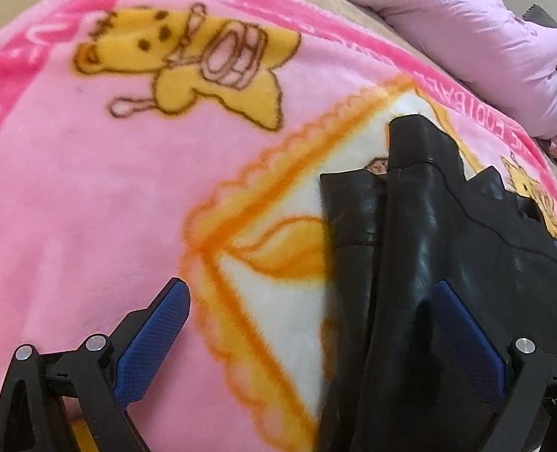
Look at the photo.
depth to point (470, 62) (centimeters): 53.6
nearer of point (433, 8) and point (58, 274): point (58, 274)
point (509, 237) observed depth (centimeters): 19.6
depth of point (411, 378) (centimeters): 10.4
depth at point (507, 143) (centimeters): 44.7
